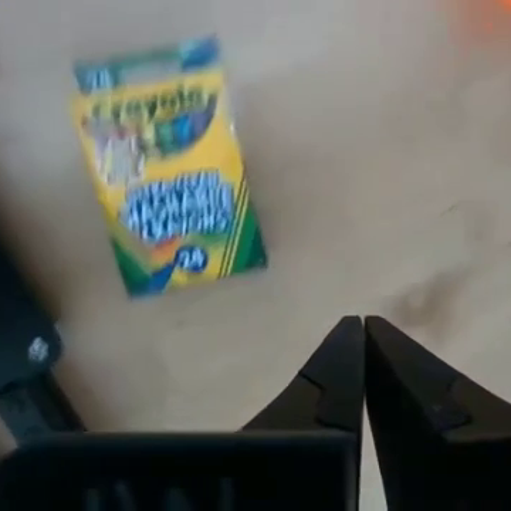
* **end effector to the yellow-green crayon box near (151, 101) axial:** 0.118 m.
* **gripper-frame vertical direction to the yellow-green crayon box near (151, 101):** Up.
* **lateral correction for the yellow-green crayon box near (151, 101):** Left.
